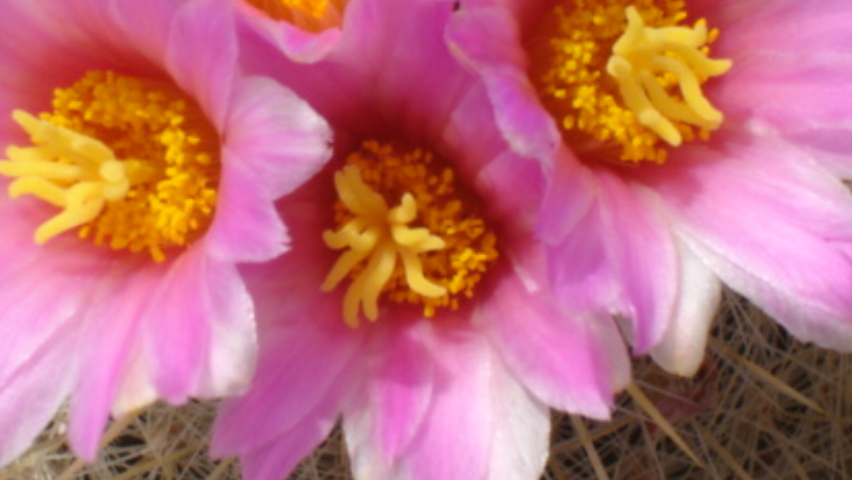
depth of the flower center at (118, 164) (millimetres): 114
distance between the flower center at (118, 164) and the pink cactus flower at (702, 30) (millimetres): 33
depth reading for the pink cactus flower at (702, 30) (millimetres): 116
pixel (387, 100) depth (from camera) (millimetres): 118
measured depth of pixel (342, 307) (millimetres): 117
3D dist pixel (387, 100) to pixel (342, 307) (millimetres): 12
depth at pixel (17, 263) (millimetres): 116
